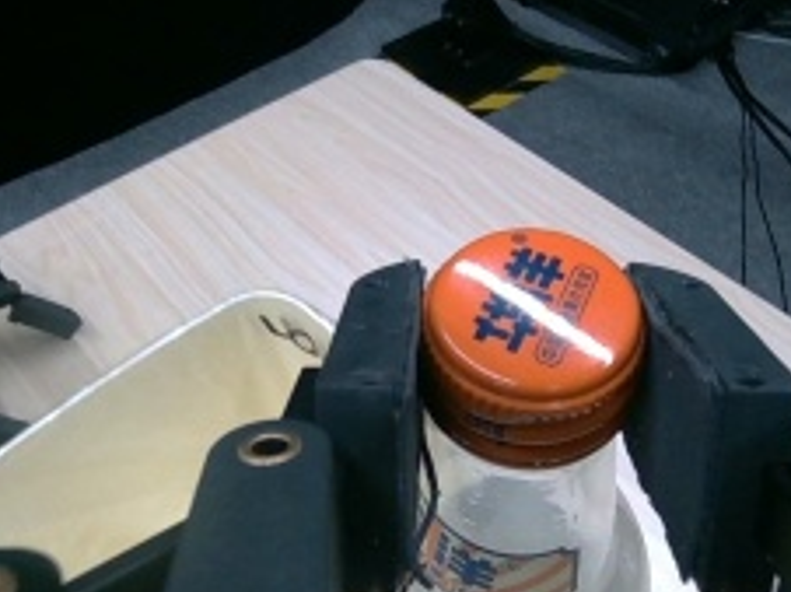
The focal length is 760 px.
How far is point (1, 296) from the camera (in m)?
0.47
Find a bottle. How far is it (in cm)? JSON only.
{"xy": [516, 520], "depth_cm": 9.5}
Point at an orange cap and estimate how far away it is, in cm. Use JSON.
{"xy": [533, 317], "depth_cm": 8.9}
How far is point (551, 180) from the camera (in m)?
0.63
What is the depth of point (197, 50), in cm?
135.9
